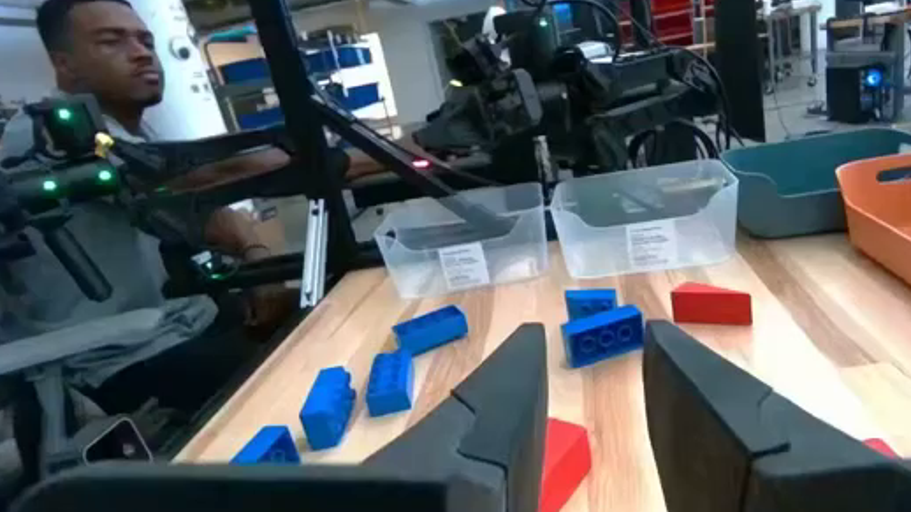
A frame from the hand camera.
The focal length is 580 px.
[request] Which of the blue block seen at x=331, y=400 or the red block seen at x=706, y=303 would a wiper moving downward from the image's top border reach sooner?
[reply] the red block
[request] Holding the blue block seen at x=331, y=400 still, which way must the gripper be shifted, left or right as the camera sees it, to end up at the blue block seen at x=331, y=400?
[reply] left
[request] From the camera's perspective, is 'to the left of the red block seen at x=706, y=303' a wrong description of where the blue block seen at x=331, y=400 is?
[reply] no
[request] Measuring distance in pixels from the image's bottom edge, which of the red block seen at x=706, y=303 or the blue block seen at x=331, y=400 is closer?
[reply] the blue block
